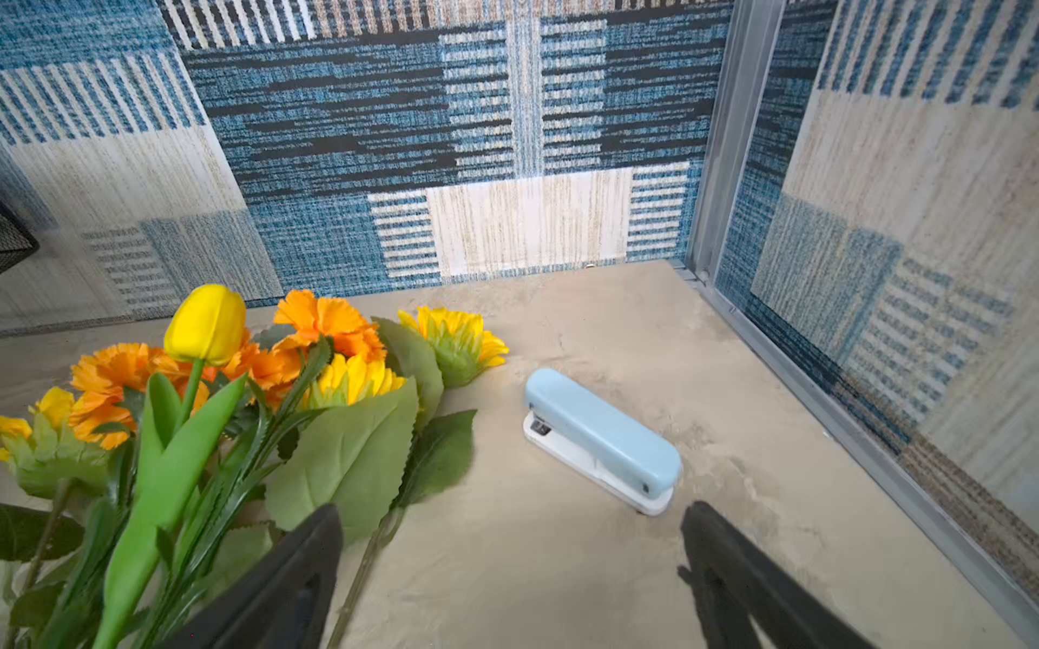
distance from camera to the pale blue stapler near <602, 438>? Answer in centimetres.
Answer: 22.4 cm
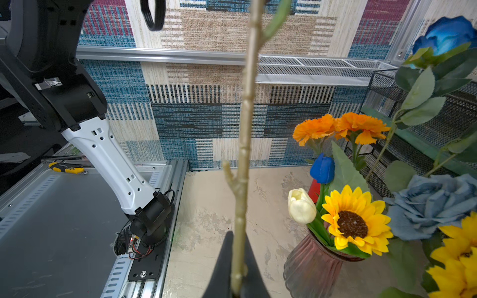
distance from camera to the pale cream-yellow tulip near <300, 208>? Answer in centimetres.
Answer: 20.8 cm
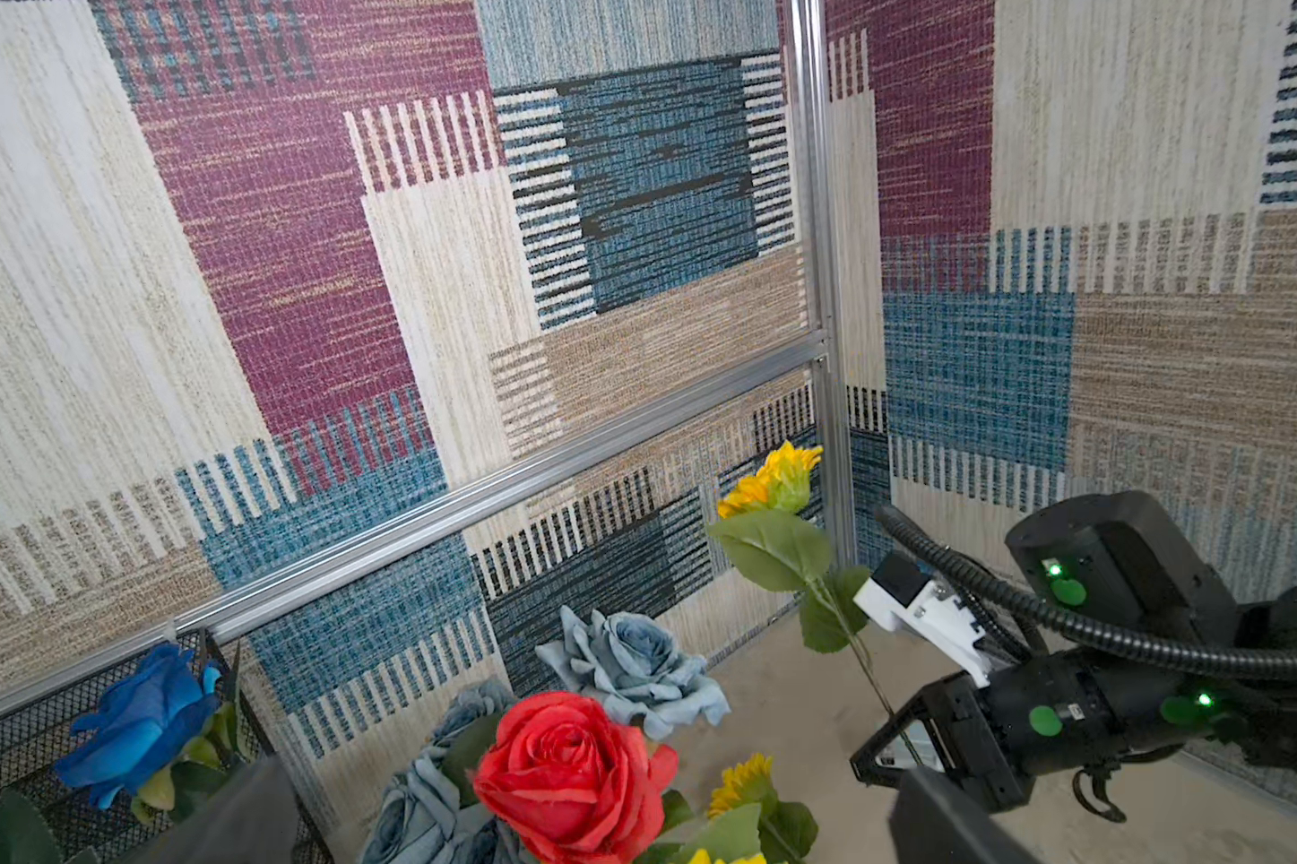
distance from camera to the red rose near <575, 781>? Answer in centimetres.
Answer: 24.7 cm
